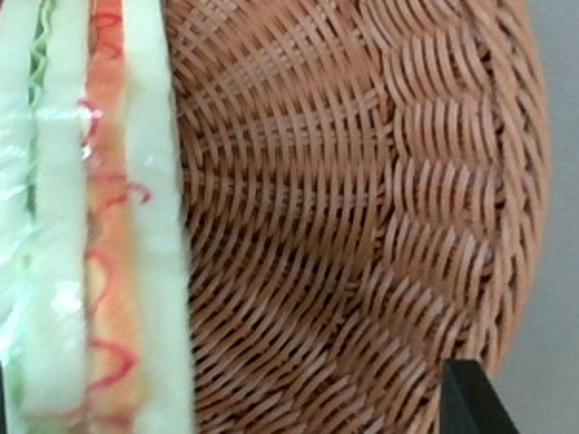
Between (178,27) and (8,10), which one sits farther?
(178,27)

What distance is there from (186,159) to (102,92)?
0.192 ft

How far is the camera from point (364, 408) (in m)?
0.262

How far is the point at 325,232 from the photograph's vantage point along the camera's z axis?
0.881 feet

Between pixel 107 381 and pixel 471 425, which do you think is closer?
pixel 471 425

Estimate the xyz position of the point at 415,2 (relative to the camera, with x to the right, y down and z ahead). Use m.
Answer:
(0.039, -0.066, 0.224)

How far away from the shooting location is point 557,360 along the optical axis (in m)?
0.299

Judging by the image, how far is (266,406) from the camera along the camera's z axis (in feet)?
0.929

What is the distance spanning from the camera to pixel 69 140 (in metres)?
0.193

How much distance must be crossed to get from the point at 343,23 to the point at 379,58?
0.017m

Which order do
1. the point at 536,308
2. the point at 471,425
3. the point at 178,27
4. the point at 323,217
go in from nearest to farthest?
the point at 471,425
the point at 178,27
the point at 323,217
the point at 536,308

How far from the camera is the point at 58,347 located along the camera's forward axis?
0.571 feet

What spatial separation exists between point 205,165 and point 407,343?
0.092 meters

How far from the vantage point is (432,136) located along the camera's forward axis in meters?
0.246

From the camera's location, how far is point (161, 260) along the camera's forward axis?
0.189 meters

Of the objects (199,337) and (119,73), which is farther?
(199,337)

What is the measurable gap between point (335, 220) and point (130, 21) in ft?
0.332

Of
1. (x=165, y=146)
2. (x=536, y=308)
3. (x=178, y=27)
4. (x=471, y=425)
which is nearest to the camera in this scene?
(x=471, y=425)

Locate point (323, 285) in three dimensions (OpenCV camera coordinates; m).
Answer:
(0.012, 0.024, 0.274)

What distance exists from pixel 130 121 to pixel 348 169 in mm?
90

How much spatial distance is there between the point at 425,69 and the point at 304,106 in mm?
43

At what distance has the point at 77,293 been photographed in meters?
0.178

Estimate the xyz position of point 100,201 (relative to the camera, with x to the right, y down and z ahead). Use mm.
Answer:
(-48, -4, 187)
